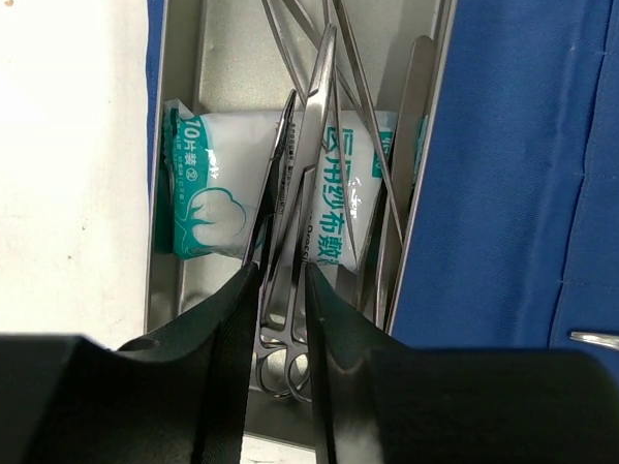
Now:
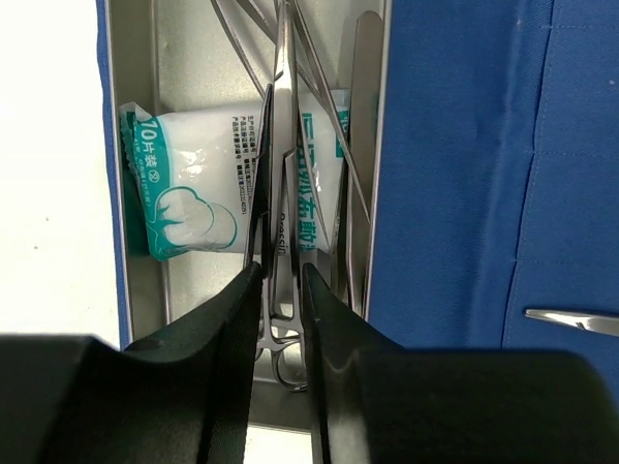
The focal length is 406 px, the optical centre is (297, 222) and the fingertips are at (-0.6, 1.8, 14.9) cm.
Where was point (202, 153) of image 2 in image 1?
[242, 156]
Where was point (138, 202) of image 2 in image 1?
[169, 197]
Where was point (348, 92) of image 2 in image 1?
[395, 114]
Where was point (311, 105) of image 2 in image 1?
[353, 123]
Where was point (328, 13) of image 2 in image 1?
[379, 34]
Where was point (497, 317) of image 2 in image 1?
[541, 338]
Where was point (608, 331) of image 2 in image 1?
out of view
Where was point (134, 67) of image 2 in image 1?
[181, 65]
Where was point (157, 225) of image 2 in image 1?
[187, 224]
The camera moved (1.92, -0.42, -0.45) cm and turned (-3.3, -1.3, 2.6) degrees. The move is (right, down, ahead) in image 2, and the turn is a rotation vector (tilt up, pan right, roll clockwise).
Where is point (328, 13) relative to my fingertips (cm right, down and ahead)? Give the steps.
Match in image 1: (379, 34)
Lens distortion: small
With the camera's turn undone = (379, 34) rotated by (3.3, 1.3, -2.6) degrees = (382, 0)
Disparity in x = 382 - 328 = 54 px
Pixels from centre = 382 - 297 = 85 px
Depth = (focal length * move right - pixels from centre * move ahead) / disparity = (406 * 1.92 - 85 * (-0.45)) / 54 = (779.52 - (-38.25)) / 54 = 817.77 / 54 = 15.1 cm
Right of the camera = (x - centre x) * depth / focal length = (328 - 297) * 15.1 / 406 = 1.2 cm
Down from the camera = (y - centre y) * depth / focal length = (13 - 222) * 15.1 / 406 = -7.8 cm
Offset = (right, down, depth) - fingertips = (1.2, -7.8, 15.1) - (-0.6, 1.8, 14.9) = (1.8, -9.6, 0.2) cm
If I closed now, would that point be between the fingertips? no
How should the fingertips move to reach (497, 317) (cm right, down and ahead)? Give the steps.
Match in image 1: (541, 338)
Lens distortion: small
With the camera's turn undone = (541, 338) rotated by (3.3, 1.3, -2.6) degrees = (555, 303)
Disparity in x = 555 - 497 = 58 px
Pixels from centre = 555 - 297 = 258 px
Depth = (focal length * move right - pixels from centre * move ahead) / disparity = (406 * 1.92 - 258 * (-0.45)) / 58 = (779.52 - (-116.1)) / 58 = 895.62 / 58 = 15.4 cm
Right of the camera = (x - centre x) * depth / focal length = (497 - 297) * 15.4 / 406 = 7.6 cm
Down from the camera = (y - centre y) * depth / focal length = (317 - 222) * 15.4 / 406 = 3.6 cm
Offset = (right, down, depth) - fingertips = (7.6, 3.6, 15.4) - (-0.6, 1.8, 14.9) = (8.2, 1.8, 0.5) cm
If I closed now, would that point be between the fingertips? no
